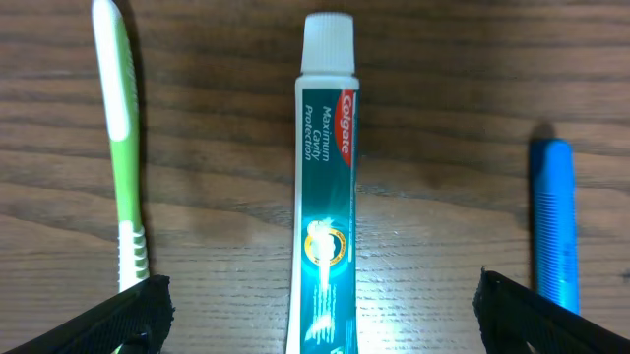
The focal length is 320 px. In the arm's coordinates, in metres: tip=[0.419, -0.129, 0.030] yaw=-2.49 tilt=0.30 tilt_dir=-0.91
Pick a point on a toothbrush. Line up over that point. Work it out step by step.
Toothbrush: at (116, 74)
Spot straight below the gripper: (314, 263)
Gap right in the image ≈ -0.071 m
Gap up in the image ≈ 0.067 m
Image right, in the arm's axes = (cos(yaw), sin(yaw)) = (cos(-2.49), sin(-2.49)) = (-0.795, -0.606)
Image up, in the arm's axes = (-sin(yaw), cos(yaw)) = (0.606, -0.795)
Move = gap right × image right + gap up × image up = -0.071 × (-0.795, -0.606) + 0.067 × (0.606, -0.795) = (0.097, -0.010) m
Goal = tip + move = (0.419, -0.129) + (0.097, -0.010) = (0.516, -0.139) m
Length of the move = √(0.097² + (-0.010)²) = 0.098 m
Lined up to begin with (within 0.02 m)? 0.098 ≥ 0.02, so no
